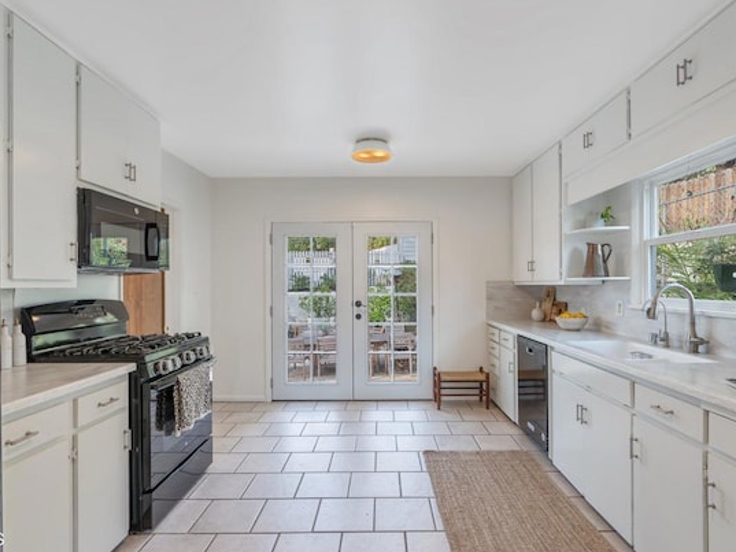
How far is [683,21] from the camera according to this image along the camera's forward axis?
1840 mm

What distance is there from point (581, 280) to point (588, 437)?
1.33 m

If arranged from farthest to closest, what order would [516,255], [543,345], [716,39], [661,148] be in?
[516,255] > [543,345] > [661,148] > [716,39]

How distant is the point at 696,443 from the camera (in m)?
1.59

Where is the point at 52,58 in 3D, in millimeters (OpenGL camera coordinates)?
(-1419, 984, -2077)

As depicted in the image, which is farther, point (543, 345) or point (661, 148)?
point (543, 345)

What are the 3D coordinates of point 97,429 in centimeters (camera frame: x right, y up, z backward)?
(-118, -67, -202)

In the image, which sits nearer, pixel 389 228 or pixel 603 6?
pixel 603 6

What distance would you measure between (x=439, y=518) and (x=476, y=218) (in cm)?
310

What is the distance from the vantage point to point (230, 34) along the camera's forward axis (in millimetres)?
2023

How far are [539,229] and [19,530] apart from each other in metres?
3.80

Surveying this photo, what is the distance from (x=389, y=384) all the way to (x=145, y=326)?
7.86 ft

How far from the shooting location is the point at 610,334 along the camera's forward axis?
3.31 metres

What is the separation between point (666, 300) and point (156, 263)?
3.24 m

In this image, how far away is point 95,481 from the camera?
2003mm

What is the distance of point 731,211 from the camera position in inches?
89.5

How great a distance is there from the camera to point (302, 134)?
11.1 ft

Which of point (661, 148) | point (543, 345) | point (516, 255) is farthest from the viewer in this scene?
point (516, 255)

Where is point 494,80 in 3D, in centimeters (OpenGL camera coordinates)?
(69, 107, -242)

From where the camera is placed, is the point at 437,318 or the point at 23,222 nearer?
the point at 23,222

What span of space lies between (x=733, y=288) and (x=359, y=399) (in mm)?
3401

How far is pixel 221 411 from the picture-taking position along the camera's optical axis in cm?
446

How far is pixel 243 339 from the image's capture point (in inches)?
188
